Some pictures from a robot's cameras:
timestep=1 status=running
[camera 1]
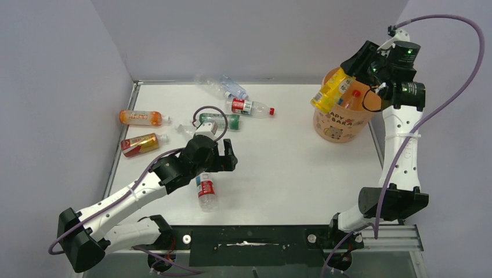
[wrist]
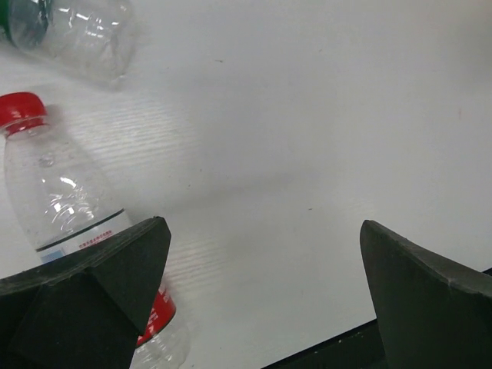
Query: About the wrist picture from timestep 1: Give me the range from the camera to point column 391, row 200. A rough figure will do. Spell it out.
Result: thirty-seven centimetres
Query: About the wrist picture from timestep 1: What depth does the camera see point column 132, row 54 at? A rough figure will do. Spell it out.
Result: twenty-nine centimetres
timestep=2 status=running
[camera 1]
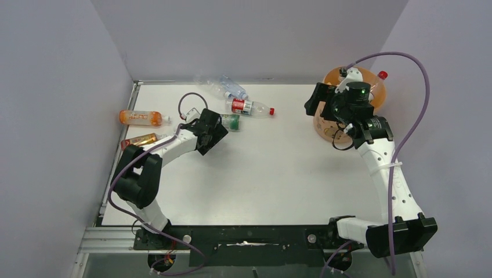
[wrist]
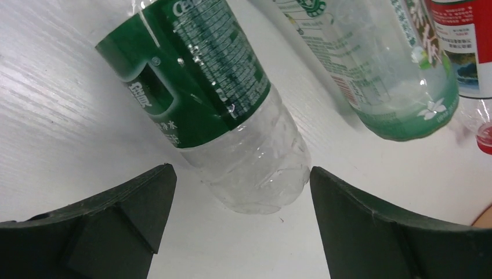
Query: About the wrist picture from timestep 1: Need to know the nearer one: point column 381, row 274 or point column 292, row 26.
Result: point column 381, row 274
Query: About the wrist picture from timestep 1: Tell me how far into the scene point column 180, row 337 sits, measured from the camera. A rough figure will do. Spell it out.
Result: twenty-six centimetres
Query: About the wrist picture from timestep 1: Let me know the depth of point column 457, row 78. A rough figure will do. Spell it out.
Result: forty centimetres
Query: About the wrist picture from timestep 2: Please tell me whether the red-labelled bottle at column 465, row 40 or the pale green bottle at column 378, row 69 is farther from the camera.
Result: the red-labelled bottle
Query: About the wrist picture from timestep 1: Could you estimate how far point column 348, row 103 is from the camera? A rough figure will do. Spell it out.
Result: thirty-five centimetres
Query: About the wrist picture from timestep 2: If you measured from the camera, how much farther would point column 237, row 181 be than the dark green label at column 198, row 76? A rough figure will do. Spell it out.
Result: three centimetres
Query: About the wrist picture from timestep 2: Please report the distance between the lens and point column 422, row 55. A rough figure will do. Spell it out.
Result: fourteen centimetres
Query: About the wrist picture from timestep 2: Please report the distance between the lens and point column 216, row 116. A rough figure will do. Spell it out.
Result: eleven centimetres
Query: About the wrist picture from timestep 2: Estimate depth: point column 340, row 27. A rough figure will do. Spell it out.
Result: twelve centimetres
